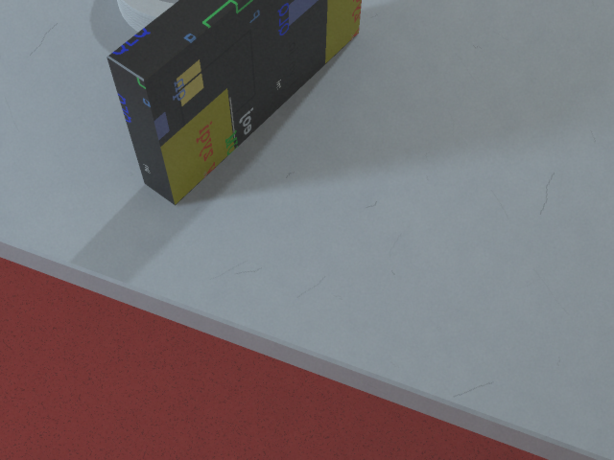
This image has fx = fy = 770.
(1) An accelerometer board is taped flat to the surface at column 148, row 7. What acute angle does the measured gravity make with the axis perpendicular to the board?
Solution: 0°
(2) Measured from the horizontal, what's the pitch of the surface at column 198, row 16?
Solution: 0°
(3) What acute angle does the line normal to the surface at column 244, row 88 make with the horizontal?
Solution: 0°
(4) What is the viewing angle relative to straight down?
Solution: 31°
